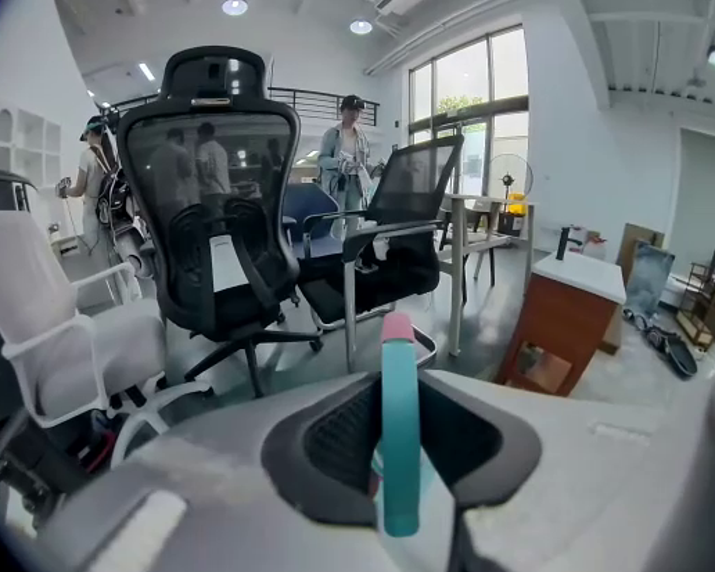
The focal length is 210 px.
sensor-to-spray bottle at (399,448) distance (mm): 70
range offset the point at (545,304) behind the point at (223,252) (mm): 136
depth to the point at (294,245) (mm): 1056
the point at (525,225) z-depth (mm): 2655
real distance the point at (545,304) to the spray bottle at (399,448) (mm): 1005
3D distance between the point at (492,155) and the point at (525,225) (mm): 1481
